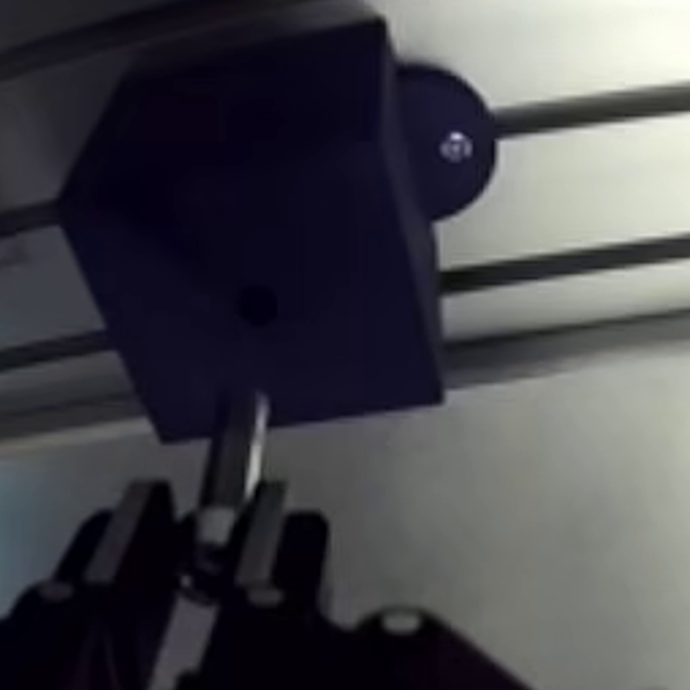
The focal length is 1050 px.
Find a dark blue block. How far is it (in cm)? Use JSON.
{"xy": [245, 226], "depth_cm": 22.3}
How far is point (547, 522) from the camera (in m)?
0.373
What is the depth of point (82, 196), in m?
0.220
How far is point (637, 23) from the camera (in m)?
0.257
